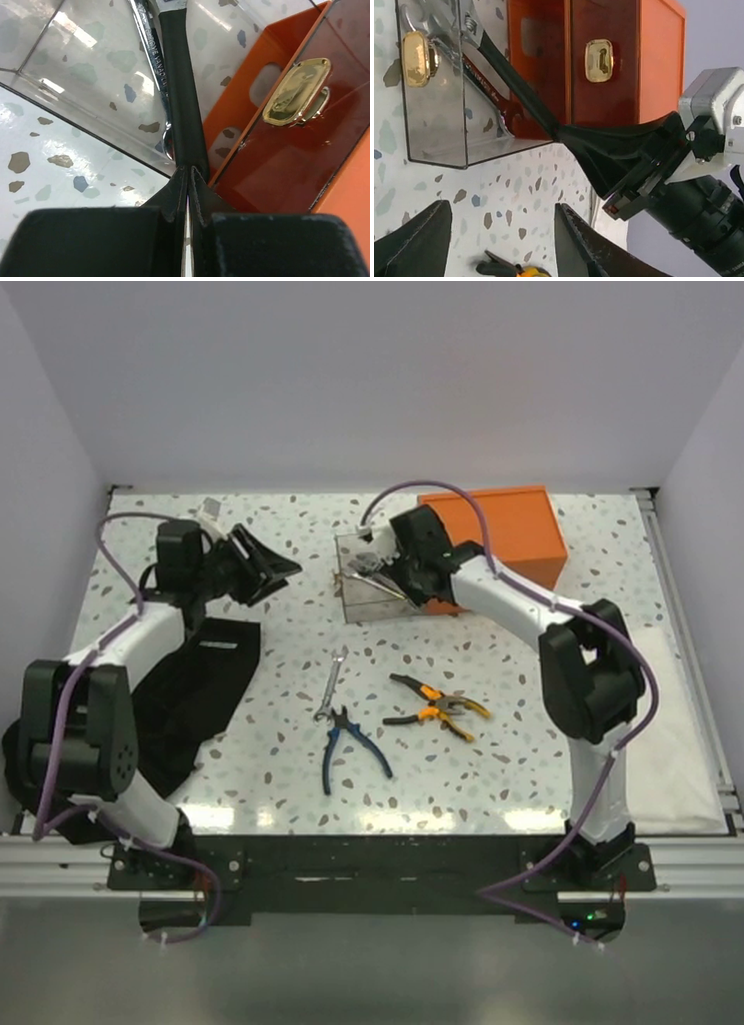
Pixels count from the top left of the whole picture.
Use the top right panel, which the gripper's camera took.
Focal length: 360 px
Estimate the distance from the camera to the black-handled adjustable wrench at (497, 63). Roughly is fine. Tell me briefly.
Roughly 32 centimeters from the viewpoint.
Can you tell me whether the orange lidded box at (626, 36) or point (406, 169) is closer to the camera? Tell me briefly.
Point (406, 169) is nearer.
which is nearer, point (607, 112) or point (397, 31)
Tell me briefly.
Looks like point (397, 31).
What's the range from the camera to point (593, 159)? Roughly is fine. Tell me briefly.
I'd estimate 34 centimeters.
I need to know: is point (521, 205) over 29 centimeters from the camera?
Yes.
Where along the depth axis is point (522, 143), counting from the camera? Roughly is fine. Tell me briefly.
Depth: 36 centimeters.
